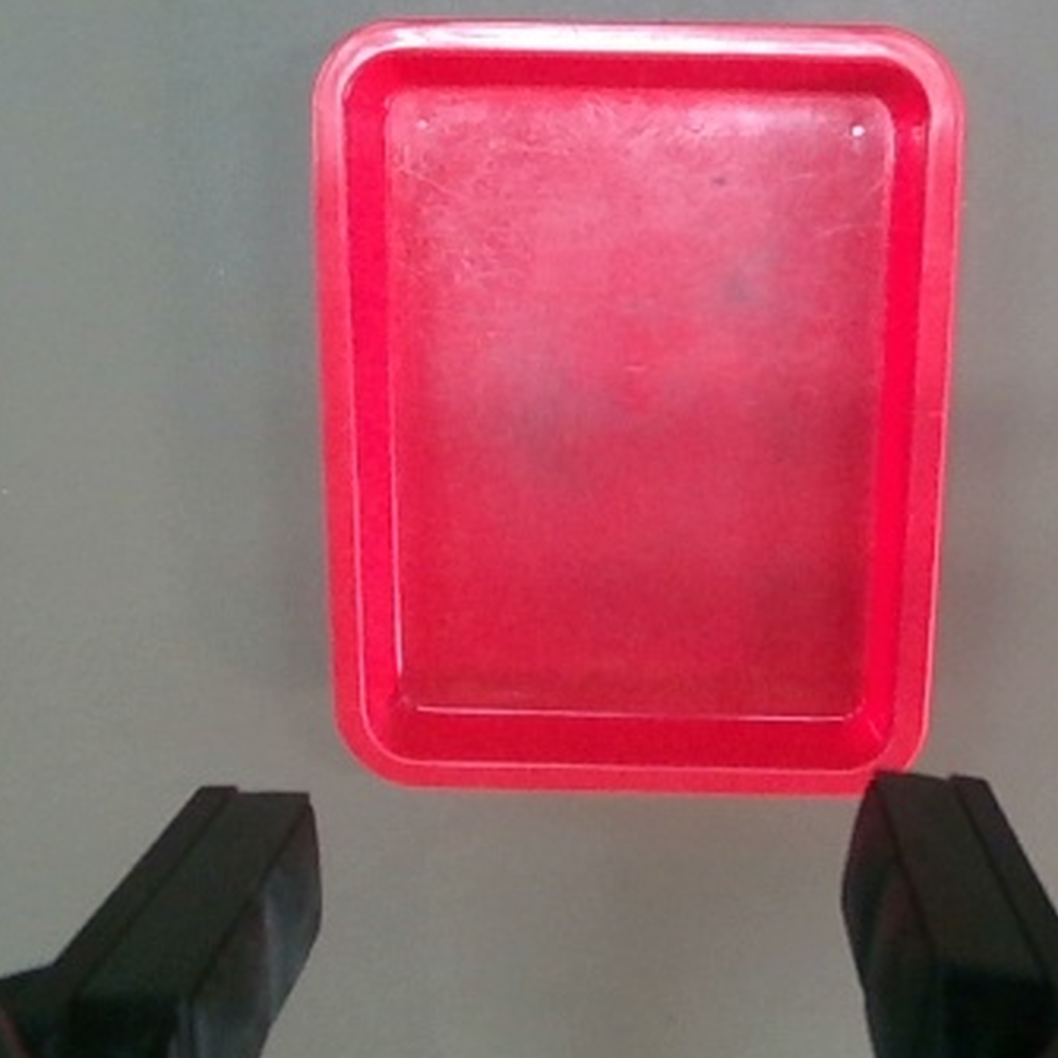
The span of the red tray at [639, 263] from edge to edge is 0.262 m.
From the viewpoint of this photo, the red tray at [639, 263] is 0.535 m away.
